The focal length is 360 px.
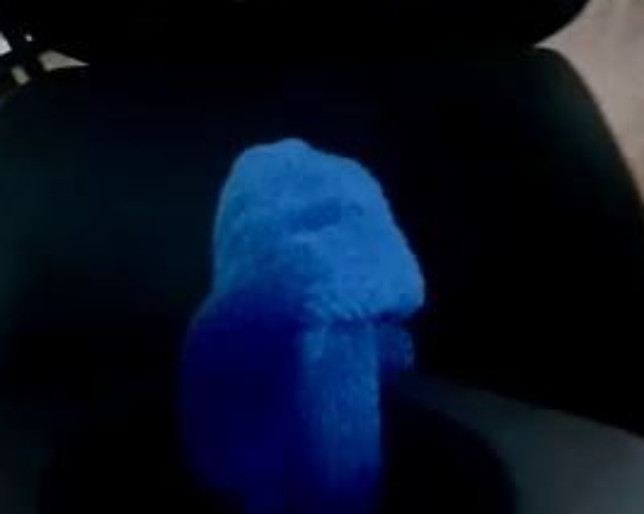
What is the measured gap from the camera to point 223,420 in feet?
0.258

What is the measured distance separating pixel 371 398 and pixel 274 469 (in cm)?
2.5

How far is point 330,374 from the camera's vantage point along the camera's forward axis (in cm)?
7.4

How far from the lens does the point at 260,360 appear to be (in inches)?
2.99

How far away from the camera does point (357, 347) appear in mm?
77

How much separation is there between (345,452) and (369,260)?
0.040 metres

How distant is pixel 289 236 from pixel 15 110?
32.4cm

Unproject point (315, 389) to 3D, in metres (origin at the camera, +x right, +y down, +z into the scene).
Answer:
(-0.001, 0.026, 0.074)

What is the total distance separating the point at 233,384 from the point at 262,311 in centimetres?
1.8

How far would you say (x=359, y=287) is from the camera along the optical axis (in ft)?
0.252

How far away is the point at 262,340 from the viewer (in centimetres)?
7.5

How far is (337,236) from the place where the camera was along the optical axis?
0.081 m

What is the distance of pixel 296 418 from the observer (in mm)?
74

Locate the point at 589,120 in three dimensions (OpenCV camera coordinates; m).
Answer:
(0.140, -0.063, 0.158)

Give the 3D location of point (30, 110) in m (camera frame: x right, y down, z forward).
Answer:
(-0.246, -0.112, 0.235)

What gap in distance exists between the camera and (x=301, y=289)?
74 millimetres
